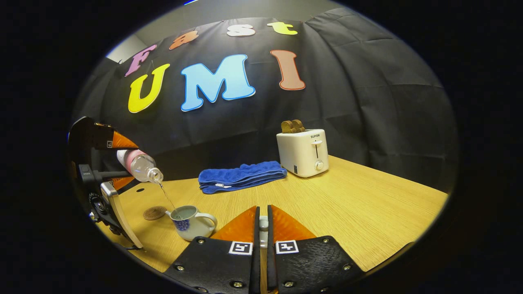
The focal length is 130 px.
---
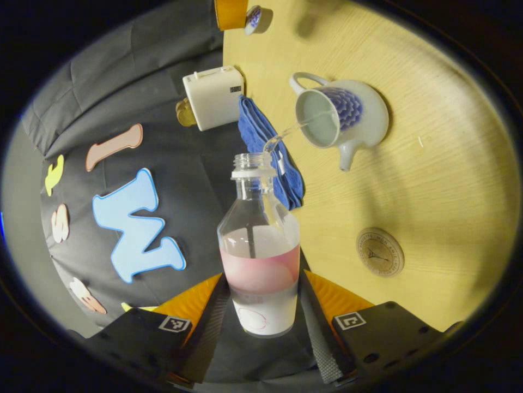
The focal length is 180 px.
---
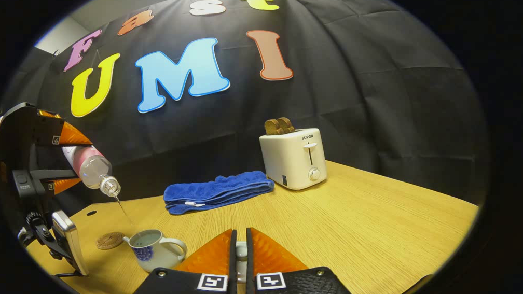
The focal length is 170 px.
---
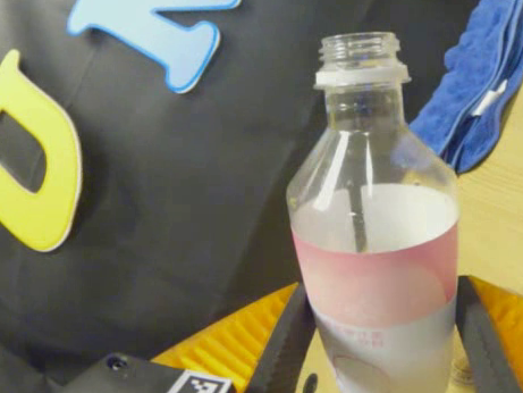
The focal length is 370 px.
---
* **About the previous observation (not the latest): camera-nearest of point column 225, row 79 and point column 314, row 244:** point column 314, row 244
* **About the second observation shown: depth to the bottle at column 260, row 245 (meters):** 0.100
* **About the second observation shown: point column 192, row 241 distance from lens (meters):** 0.443
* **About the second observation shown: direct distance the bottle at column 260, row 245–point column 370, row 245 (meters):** 0.242
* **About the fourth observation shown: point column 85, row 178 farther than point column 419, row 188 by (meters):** 0.449
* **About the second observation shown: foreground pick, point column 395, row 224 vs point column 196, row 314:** point column 196, row 314
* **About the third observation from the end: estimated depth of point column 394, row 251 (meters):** 0.191
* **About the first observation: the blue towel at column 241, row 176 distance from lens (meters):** 0.466
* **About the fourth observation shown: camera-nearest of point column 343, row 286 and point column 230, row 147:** point column 343, row 286
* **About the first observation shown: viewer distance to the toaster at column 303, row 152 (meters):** 0.392
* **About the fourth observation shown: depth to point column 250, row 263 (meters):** 0.543
